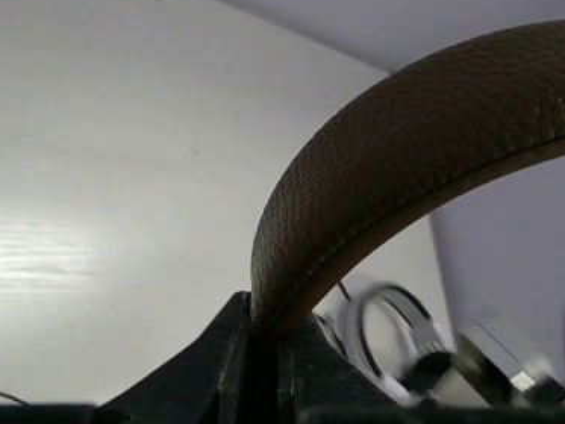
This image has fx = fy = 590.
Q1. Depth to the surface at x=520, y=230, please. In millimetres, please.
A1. About 835 millimetres from the camera.

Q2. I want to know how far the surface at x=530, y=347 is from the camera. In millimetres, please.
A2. Depth: 285 millimetres.

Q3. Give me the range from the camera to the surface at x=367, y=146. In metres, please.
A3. Somewhere near 0.097 metres.

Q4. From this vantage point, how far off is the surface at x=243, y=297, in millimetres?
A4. Roughly 142 millimetres from the viewpoint.

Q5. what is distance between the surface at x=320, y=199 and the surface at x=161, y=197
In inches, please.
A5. Best guess: 18.2 inches.

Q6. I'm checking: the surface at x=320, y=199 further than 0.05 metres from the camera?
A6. yes

